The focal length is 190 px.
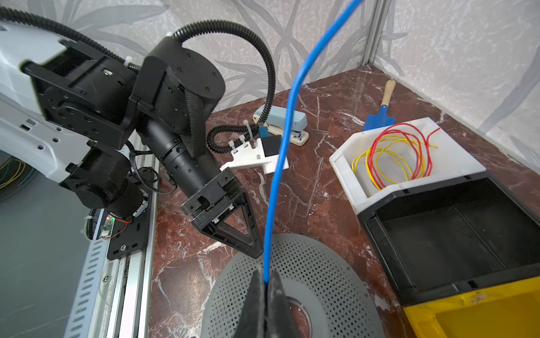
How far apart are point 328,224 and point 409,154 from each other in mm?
204

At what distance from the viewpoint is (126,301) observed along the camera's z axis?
12.30 inches

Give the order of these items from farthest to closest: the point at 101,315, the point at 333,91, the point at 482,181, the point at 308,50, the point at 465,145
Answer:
the point at 308,50 > the point at 333,91 > the point at 465,145 > the point at 101,315 > the point at 482,181

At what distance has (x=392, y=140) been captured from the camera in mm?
356

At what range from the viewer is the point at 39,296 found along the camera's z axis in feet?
1.097

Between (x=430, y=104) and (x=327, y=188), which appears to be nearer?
(x=327, y=188)

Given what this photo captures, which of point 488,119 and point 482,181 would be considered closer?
point 482,181

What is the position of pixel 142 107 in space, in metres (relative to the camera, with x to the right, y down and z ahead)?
(-0.120, -0.059, 0.190)

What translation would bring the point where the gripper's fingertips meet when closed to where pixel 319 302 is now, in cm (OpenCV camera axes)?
(6.7, 9.3, 12.6)

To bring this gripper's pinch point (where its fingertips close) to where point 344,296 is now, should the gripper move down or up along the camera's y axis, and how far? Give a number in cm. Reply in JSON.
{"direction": "down", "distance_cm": 8.7}

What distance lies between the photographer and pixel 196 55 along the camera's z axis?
7.69 inches

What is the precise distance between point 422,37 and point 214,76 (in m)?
0.606

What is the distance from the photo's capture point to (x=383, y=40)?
2.003 feet

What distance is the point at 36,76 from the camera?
16.2 cm

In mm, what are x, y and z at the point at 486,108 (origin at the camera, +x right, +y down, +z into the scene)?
(490, -128, 416)

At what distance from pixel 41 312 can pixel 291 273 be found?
1.399 feet

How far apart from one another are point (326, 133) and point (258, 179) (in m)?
0.206

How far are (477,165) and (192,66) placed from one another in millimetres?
406

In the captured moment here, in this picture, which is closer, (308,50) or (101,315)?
(101,315)

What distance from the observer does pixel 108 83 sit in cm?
19.6

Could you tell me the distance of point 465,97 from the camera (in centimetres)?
44.7

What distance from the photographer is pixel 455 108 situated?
1.546 feet

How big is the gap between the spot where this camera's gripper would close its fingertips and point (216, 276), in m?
0.261

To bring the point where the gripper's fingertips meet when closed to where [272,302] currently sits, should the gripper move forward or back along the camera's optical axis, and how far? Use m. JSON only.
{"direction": "back", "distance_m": 0.023}

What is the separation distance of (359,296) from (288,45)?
0.618 m

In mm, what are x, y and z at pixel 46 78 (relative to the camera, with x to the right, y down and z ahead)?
(-188, -75, 165)

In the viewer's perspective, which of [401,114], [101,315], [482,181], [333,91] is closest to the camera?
[482,181]
